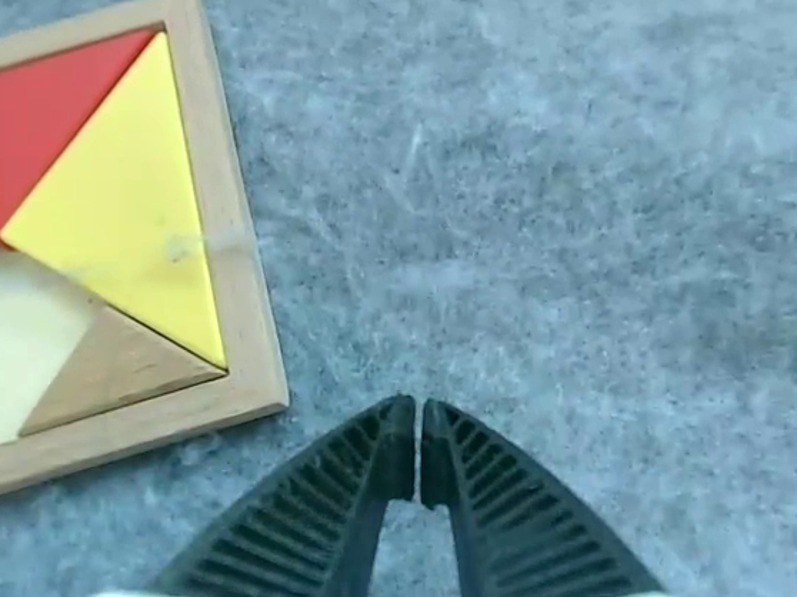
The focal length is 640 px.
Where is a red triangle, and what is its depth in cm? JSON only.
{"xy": [36, 103], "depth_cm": 16.7}
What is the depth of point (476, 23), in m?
0.18
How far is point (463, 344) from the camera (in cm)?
15.1
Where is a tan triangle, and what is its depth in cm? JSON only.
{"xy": [122, 364], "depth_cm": 14.6}
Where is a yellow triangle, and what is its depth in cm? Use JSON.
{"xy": [110, 214], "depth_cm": 15.6}
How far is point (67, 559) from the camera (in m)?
0.14
